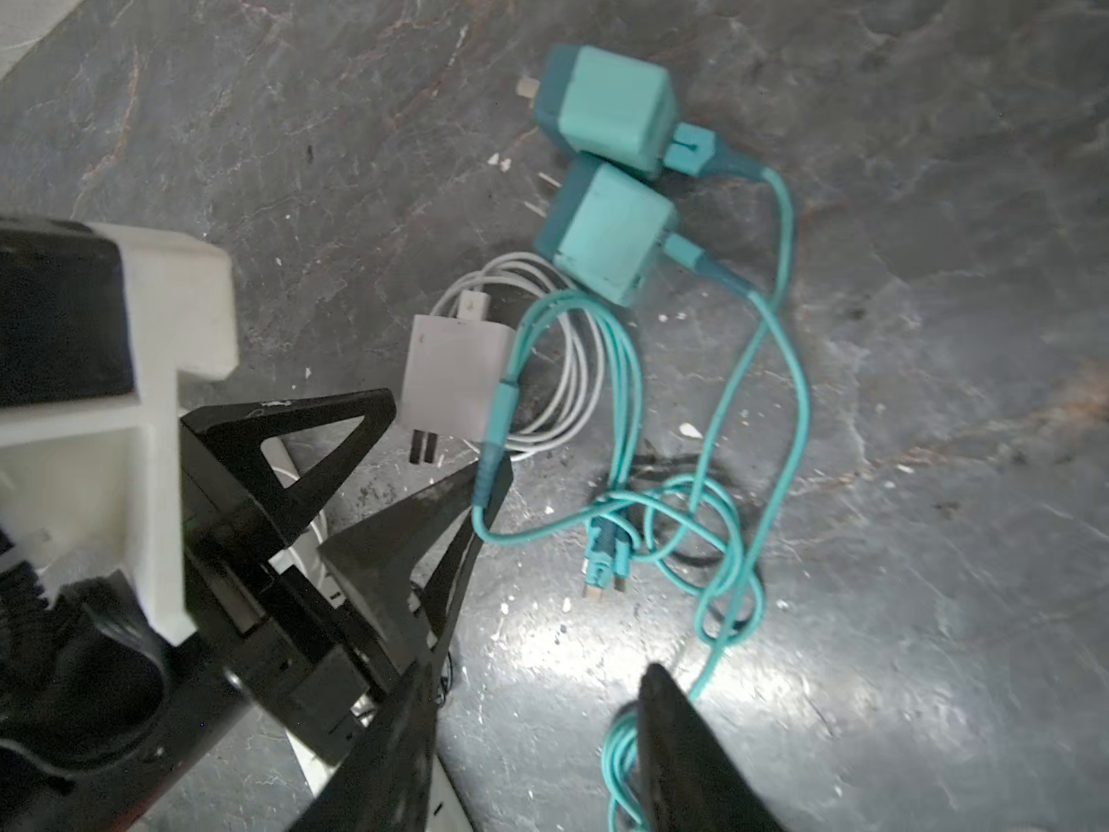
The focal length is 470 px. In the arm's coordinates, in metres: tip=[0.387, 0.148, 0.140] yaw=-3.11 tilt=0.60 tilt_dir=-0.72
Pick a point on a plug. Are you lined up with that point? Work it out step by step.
Plug: at (609, 223)
Going straight down, the gripper lands at: (654, 521)
Offset right in the image ≈ -0.014 m
Offset up in the image ≈ 0.114 m
Image right, in the arm's axes = (cos(yaw), sin(yaw)) = (cos(-3.11), sin(-3.11)) = (-1.000, -0.032)
Image up, in the arm's axes = (-sin(yaw), cos(yaw)) = (0.032, -1.000)
Move = offset right · image right + offset up · image up = -0.014 · (-1.000, -0.032) + 0.114 · (0.032, -1.000) = (0.018, -0.114) m
Goal = tip + move = (0.387, 0.148) + (0.018, -0.114) = (0.405, 0.034) m
Distance to move = √(0.018² + (-0.114)²) = 0.115 m
Lined up (within 0.02 m)? 0.115 ≥ 0.02, so no
